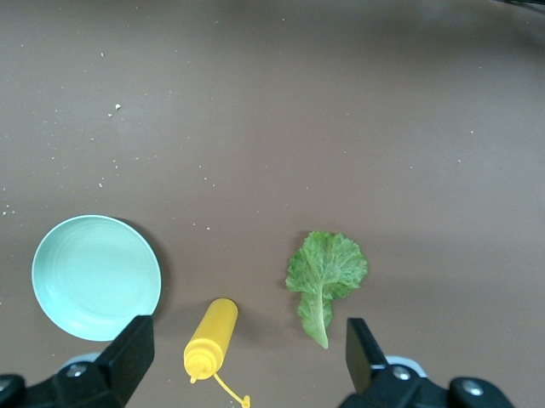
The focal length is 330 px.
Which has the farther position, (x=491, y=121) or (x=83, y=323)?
(x=83, y=323)

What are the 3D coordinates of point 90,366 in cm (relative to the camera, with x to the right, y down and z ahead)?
(-6.2, 5.5, 11.0)

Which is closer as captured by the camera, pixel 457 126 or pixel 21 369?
pixel 457 126

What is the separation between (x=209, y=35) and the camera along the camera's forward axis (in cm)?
47.7

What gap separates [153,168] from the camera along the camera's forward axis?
1.642ft

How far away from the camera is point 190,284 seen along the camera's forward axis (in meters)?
0.521

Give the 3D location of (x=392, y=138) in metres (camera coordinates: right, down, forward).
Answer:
(0.176, -0.100, 0.488)

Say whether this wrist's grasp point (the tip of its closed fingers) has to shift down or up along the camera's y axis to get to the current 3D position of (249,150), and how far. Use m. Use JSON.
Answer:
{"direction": "up", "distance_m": 0.142}

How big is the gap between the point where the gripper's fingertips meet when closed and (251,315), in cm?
38.1

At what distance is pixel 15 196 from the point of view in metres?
0.511

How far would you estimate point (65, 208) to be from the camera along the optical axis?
1.678ft

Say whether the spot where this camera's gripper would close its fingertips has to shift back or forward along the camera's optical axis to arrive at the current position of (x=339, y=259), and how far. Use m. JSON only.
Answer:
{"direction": "forward", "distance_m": 0.332}

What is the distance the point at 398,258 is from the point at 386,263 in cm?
2.1

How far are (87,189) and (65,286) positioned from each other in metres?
0.161

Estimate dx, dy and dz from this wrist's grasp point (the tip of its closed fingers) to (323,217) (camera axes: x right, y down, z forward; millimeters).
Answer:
(85, -42, 341)

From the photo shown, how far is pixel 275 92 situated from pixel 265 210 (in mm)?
176

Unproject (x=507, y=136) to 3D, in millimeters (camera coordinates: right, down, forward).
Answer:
(346, -103, 484)

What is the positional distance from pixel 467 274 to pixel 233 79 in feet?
1.524

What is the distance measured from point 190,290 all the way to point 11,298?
0.294 metres

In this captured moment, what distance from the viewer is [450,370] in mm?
527

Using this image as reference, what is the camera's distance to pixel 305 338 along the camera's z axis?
0.528 meters

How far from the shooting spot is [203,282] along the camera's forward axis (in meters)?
0.520

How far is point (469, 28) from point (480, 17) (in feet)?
0.068

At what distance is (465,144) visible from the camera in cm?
48.7

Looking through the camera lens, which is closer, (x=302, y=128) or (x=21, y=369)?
(x=302, y=128)
